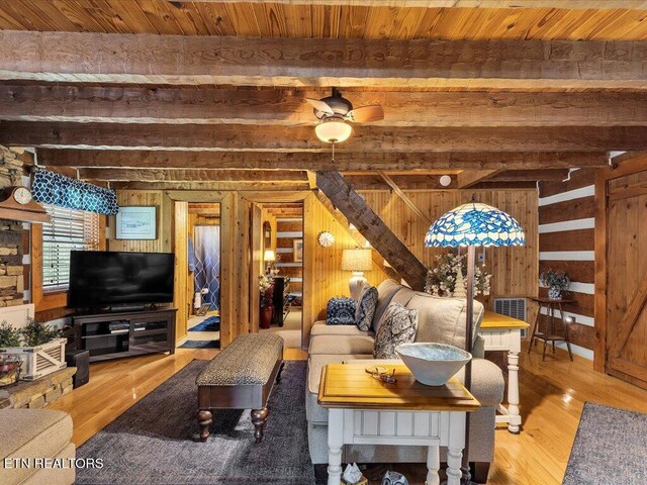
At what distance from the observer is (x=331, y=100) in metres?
2.43

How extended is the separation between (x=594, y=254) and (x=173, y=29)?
5.20 metres

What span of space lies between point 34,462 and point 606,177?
19.1 feet

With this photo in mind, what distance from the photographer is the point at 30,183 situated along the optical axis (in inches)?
159

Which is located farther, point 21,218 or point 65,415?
point 21,218

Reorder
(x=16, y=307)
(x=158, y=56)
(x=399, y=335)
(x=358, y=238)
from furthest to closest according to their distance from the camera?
(x=358, y=238), (x=16, y=307), (x=399, y=335), (x=158, y=56)

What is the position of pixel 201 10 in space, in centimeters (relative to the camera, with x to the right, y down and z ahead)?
(-64, -121, 189)

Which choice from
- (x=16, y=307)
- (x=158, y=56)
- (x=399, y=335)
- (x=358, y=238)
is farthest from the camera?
(x=358, y=238)

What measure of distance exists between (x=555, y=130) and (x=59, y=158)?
5291 millimetres

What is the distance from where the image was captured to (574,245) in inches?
201

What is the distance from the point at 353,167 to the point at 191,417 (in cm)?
300

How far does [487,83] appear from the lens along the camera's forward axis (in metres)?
2.23

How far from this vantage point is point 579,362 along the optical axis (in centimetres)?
473

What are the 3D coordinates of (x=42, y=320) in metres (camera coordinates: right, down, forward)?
(-3.19, 0.89, 4.12)

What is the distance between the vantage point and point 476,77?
2.13 meters

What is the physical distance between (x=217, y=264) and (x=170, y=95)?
6262mm

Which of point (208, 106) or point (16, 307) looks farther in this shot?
point (16, 307)

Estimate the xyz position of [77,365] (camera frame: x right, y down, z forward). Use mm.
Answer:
(-2594, 1294, 3818)

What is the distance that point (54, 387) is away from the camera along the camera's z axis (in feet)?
11.2

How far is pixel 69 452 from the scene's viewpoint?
2133 millimetres

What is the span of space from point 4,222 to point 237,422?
3.00 metres

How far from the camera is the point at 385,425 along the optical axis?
173 centimetres

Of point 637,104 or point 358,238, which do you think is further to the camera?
point 358,238
